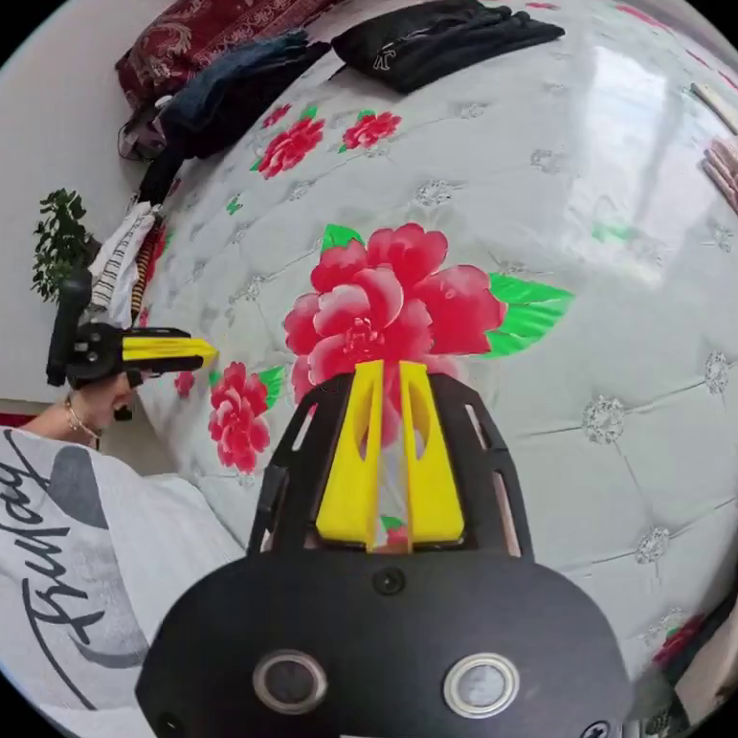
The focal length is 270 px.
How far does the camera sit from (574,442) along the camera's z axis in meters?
0.169

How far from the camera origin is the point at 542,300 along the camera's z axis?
192 mm

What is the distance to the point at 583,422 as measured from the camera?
0.550 ft

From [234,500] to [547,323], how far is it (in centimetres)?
44.3

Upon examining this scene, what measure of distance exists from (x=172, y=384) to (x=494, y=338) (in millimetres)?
567

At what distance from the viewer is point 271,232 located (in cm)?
36.5

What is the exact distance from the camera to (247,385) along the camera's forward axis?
34.6 cm

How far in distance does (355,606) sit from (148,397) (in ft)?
2.383

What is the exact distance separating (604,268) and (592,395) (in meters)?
0.112

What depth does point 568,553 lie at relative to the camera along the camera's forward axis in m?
0.155

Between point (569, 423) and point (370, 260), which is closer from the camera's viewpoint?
point (569, 423)

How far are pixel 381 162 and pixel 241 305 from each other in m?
0.284

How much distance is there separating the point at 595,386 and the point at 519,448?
81 millimetres

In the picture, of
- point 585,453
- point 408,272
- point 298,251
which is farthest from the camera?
point 298,251

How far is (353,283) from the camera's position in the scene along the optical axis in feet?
0.920

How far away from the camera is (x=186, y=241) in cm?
52.9

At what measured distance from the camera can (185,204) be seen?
0.594 meters

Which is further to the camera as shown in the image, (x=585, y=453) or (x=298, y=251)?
(x=298, y=251)

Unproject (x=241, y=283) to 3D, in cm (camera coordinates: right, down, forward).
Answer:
(-20.0, -13.3, 38.0)

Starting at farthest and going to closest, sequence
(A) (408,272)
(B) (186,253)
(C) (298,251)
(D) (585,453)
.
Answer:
(B) (186,253)
(C) (298,251)
(A) (408,272)
(D) (585,453)

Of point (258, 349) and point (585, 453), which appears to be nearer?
point (585, 453)

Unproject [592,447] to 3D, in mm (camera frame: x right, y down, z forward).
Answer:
(178, 62, 161)

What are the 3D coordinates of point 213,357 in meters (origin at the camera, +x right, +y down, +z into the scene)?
(-0.251, -0.019, 0.391)
